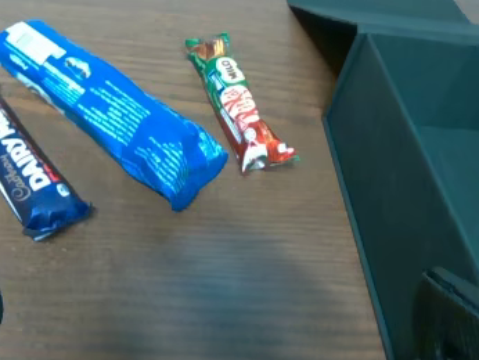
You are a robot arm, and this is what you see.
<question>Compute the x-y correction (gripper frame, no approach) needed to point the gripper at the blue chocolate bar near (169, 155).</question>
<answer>left: 18 mm / down: 53 mm</answer>
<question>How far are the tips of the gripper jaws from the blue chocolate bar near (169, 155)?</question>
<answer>about 162 mm</answer>
